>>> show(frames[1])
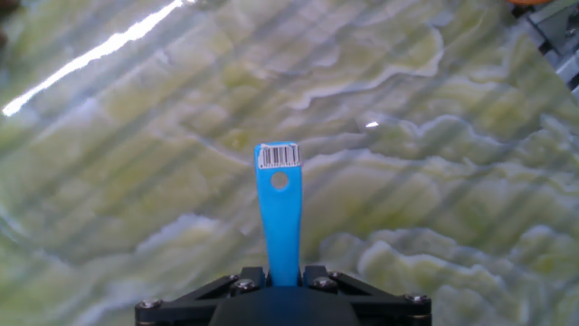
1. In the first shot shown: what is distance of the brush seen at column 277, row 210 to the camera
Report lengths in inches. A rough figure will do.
approximately 6 inches
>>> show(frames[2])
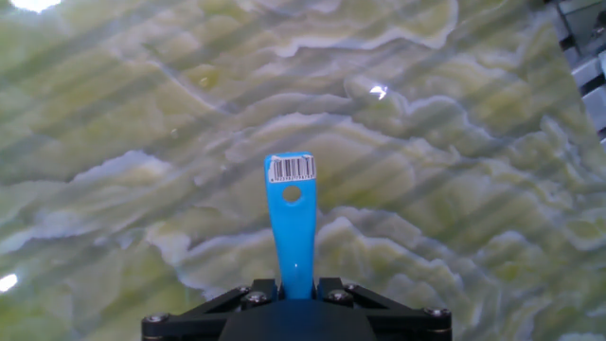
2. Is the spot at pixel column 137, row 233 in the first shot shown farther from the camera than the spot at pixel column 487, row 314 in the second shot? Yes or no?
no
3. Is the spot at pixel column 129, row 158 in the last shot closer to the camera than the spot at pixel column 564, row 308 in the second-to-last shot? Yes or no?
yes
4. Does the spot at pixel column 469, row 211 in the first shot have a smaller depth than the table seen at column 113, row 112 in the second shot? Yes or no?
no
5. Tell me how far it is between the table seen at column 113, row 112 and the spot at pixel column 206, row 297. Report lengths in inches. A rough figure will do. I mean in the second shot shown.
approximately 5 inches
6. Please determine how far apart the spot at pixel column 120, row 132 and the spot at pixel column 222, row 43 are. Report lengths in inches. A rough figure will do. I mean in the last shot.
approximately 3 inches
